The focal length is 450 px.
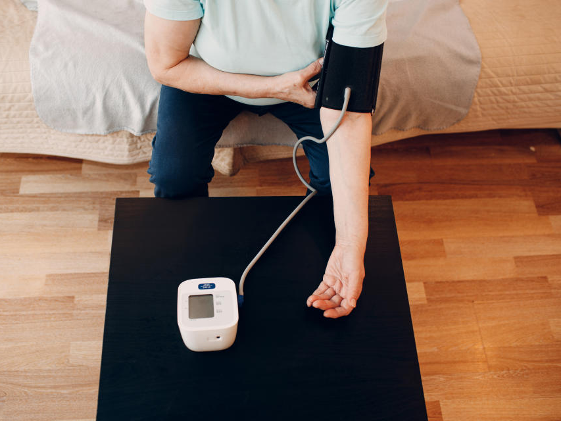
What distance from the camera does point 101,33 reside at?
1.09 meters

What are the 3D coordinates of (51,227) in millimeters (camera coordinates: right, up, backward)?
(-653, -48, -1277)

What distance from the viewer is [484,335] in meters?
1.24

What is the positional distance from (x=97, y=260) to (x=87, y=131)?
356mm

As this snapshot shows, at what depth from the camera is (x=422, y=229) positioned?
1.39 m

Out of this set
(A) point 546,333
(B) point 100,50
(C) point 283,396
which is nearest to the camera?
(C) point 283,396

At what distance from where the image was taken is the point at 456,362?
3.94 feet

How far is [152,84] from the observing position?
41.8 inches

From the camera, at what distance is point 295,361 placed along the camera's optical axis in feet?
2.23

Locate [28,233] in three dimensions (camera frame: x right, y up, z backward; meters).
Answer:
(-0.71, -0.06, -1.26)

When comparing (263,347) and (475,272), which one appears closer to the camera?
(263,347)

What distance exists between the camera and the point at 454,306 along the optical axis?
4.19ft

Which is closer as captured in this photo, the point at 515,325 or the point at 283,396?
the point at 283,396

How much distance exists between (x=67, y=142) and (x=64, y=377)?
0.60 meters

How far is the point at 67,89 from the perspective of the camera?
1055mm

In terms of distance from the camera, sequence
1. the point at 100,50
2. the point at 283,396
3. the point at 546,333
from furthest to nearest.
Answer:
the point at 546,333 → the point at 100,50 → the point at 283,396

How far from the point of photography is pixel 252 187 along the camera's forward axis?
4.60 feet

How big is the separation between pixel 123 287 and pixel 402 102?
82cm

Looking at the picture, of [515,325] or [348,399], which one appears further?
[515,325]

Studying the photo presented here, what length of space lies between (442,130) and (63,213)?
1103 millimetres

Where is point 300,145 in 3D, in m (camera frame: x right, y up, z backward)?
(0.05, 0.16, -1.11)

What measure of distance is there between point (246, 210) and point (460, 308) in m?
0.77

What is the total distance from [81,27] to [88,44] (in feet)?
0.21
